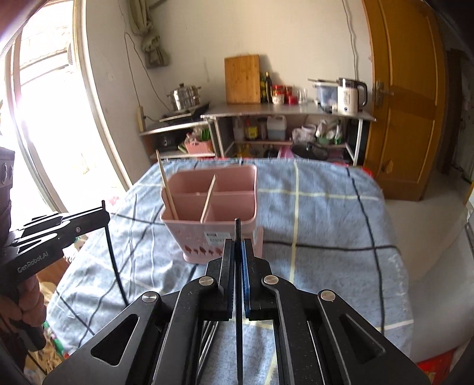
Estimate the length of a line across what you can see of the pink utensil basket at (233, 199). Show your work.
Real span ≈ 15.0 cm
Opposite edges: (161, 220), (256, 210)
Span in pixels = sqrt((256 - 161)^2 + (220 - 210)^2) = 96 px
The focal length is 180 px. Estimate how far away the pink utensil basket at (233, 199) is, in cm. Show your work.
Depth = focal length * real span / span in pixels = 180 * 15.0 / 96 = 28.1 cm
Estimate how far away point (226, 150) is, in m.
1.423
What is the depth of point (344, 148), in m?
1.300
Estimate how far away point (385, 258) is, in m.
0.235
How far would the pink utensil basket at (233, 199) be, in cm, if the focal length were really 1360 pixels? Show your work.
Depth = focal length * real span / span in pixels = 1360 * 15.0 / 96 = 212.5 cm
